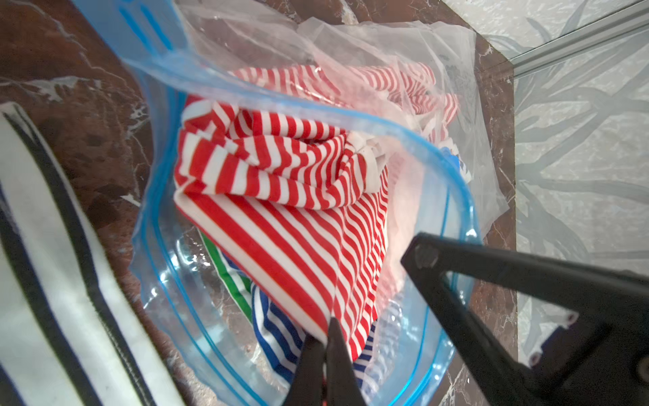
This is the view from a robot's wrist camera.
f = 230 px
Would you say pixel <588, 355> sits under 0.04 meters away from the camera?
no

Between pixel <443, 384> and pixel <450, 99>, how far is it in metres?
0.371 meters

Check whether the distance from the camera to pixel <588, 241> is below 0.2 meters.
no

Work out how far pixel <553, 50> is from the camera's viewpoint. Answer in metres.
0.446 meters

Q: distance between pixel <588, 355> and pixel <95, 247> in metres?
0.215 meters

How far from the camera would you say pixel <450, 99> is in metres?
0.322 meters

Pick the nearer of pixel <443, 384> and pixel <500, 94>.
pixel <443, 384>

